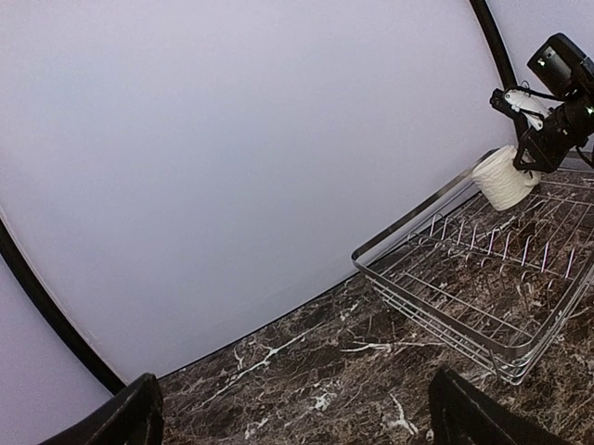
[request] Would you say pixel (79, 296) or pixel (89, 87) is farther from the camera?
[reply] pixel (79, 296)
[request] What distance is there between pixel (205, 373) and pixel (214, 270)? Roughly is fine.
[reply] 20cm
[request] pixel (161, 281) further than 40cm from cam
Reply YES or NO.
[reply] YES
[request] Say the depth of pixel (205, 373). Roughly is fine.
[reply] 55cm
[request] Pixel (474, 17) is less than 30cm from camera, true? Reply YES or NO.
[reply] NO
[request] Find the real distance, not the image one, between pixel (58, 138) and pixel (474, 17). Roughly is fine.
[reply] 98cm
[request] Depth to pixel (214, 270), please. Roughly is fine.
[reply] 60cm
[request] Guess how far pixel (58, 138) is from the lens. Roughly is fine.
[reply] 48cm
